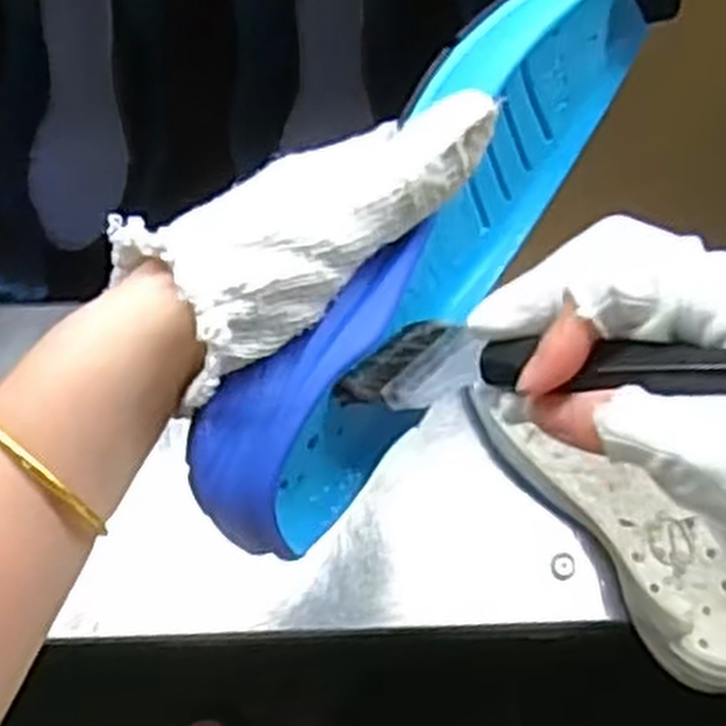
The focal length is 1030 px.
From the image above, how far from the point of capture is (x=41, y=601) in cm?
32.4

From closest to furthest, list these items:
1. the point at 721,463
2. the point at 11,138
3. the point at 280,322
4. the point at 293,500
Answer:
the point at 721,463 → the point at 280,322 → the point at 293,500 → the point at 11,138

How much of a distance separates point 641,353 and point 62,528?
0.606ft

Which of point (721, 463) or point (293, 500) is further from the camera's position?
point (293, 500)

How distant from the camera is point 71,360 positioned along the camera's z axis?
308 mm

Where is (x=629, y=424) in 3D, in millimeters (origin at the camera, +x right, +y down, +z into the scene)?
(76, 18, 297)

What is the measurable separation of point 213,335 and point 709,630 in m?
0.466

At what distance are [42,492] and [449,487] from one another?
29.13 inches

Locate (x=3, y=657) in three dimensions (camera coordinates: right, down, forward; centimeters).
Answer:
(-11.4, 9.4, 32.1)

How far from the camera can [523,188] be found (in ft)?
1.341

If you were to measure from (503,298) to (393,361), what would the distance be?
48 mm

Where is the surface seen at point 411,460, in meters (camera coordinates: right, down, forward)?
(0.050, 0.101, 1.063)

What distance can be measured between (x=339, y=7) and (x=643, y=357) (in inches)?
22.68

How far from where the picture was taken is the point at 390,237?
33.0 cm

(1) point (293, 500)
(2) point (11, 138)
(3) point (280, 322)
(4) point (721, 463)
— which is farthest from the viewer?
(2) point (11, 138)

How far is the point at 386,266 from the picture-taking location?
338 millimetres

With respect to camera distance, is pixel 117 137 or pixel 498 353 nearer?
pixel 498 353

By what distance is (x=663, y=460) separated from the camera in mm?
289

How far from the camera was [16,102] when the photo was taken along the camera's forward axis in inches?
31.59

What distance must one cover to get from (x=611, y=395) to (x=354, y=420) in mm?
110

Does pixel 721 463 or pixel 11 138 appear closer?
pixel 721 463

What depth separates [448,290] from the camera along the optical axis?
39.5 centimetres

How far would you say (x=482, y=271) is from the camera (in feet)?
1.340
